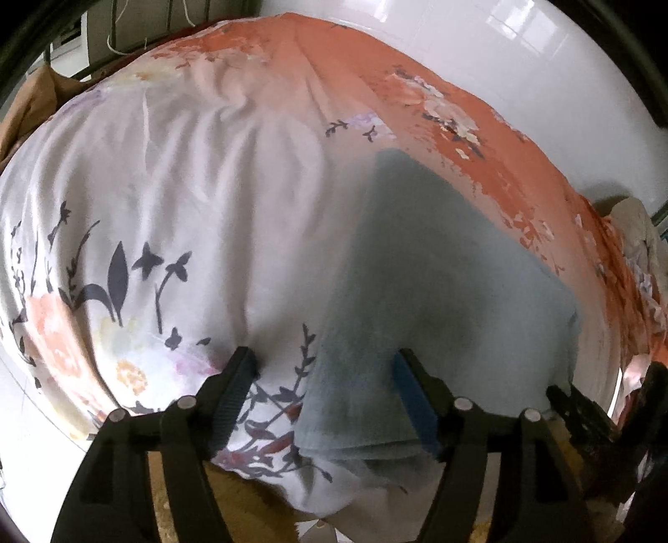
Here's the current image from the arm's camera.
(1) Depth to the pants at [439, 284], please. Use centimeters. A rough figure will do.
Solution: 14cm.
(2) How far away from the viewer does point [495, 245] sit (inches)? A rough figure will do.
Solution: 7in.
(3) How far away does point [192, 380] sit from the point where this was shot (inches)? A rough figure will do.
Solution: 4in.
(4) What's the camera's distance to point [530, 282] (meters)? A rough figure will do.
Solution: 0.18m.
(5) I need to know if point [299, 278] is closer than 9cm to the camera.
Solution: Nope.
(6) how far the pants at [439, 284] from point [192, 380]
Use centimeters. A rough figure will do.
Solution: 14cm.
